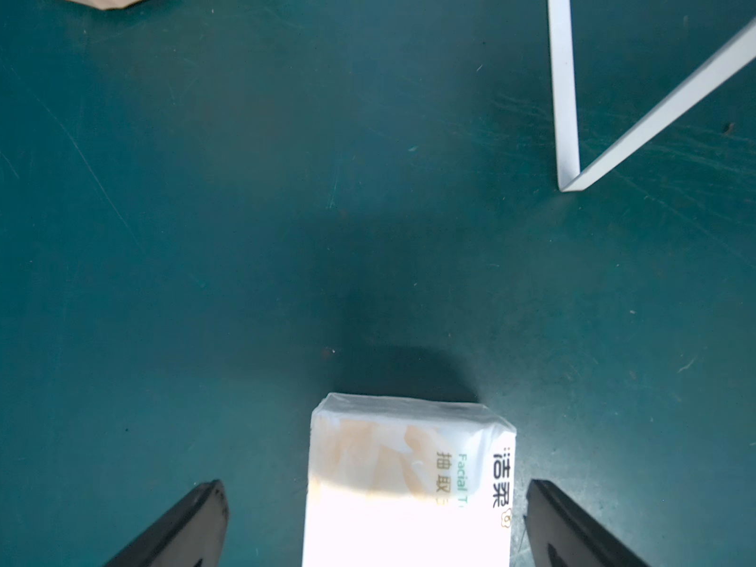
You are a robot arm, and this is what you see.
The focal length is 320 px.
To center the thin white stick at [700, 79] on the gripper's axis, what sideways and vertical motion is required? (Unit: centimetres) You'd move 9.3cm right and 10.0cm up.
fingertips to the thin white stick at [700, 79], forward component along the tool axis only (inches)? 1.8in forward.
